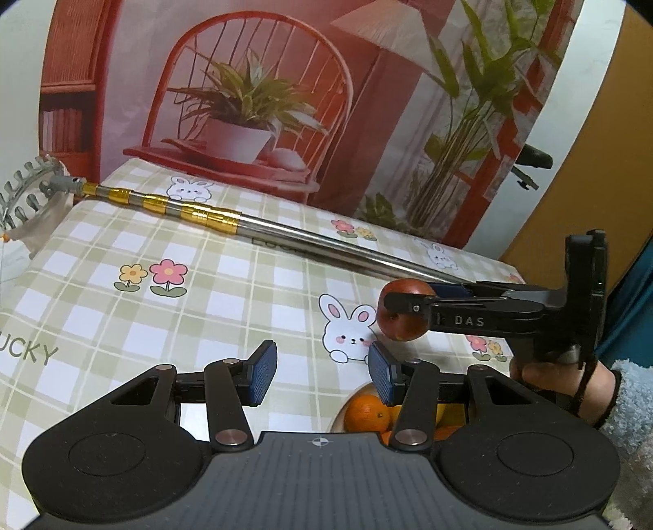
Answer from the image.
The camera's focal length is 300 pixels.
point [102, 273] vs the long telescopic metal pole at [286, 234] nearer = point [102, 273]
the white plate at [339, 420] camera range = 21.8 cm
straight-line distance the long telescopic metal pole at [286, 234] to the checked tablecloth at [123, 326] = 22.9 cm
